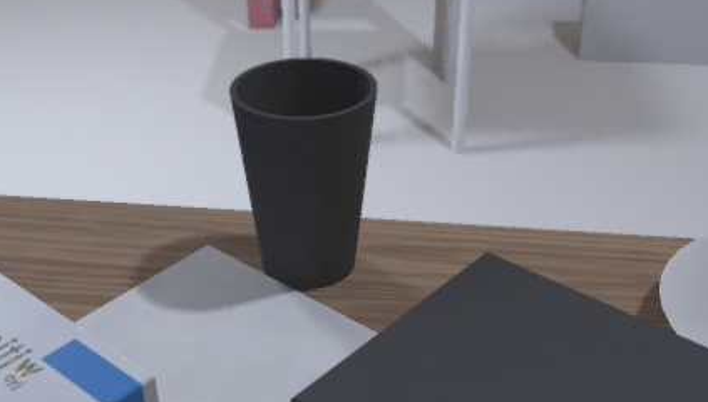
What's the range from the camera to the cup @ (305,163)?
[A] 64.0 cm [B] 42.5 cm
[B]
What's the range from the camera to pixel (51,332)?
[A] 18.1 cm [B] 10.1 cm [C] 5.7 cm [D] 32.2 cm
[D]
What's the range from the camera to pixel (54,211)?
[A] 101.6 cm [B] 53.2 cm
[B]
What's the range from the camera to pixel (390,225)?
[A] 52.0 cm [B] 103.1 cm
[A]
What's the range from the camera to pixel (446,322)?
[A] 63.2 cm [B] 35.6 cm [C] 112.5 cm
[B]
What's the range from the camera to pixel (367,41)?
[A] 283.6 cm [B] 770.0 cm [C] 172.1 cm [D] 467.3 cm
[A]
